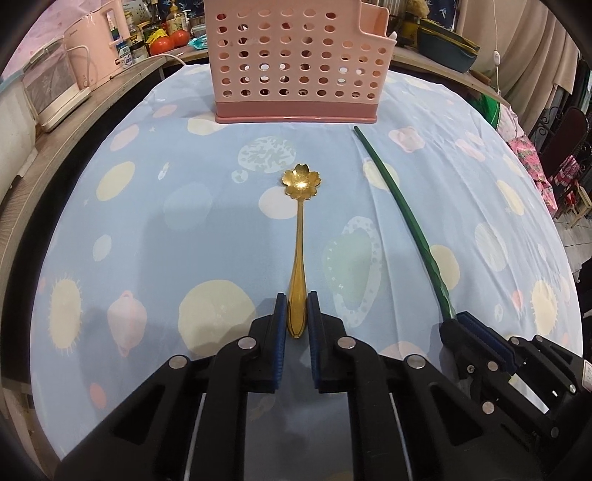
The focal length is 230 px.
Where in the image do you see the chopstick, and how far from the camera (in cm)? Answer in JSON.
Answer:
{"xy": [403, 206], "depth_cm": 16.3}

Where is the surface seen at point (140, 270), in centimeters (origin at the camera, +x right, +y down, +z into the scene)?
(-10.9, 2.1, 13.1)

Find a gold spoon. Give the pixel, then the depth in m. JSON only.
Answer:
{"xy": [299, 241], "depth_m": 0.148}

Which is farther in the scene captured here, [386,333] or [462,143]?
[462,143]

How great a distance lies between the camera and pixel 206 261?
138 mm

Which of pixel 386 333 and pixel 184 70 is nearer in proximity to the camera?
pixel 386 333

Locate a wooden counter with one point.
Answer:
(74,122)

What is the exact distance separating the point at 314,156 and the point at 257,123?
0.08 metres

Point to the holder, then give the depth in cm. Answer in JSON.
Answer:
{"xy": [296, 62], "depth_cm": 16.4}

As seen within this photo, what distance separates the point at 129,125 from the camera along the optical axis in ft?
0.72

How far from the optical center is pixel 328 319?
0.10m

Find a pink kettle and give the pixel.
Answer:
(92, 48)

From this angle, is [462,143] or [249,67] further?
[462,143]

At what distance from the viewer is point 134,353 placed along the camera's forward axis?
10.3cm

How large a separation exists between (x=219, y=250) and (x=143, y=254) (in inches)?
2.39

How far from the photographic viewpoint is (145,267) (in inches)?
5.20

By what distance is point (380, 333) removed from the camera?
119 mm

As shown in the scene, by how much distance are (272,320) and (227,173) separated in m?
0.13

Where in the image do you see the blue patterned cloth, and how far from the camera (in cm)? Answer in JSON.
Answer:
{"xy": [184, 207], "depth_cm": 15.7}

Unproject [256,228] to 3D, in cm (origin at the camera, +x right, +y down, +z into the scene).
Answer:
(-2.7, -0.8, 15.1)

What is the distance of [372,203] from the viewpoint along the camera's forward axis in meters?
0.16

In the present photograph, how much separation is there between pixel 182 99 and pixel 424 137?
1.053 feet

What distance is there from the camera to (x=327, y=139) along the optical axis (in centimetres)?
20.0
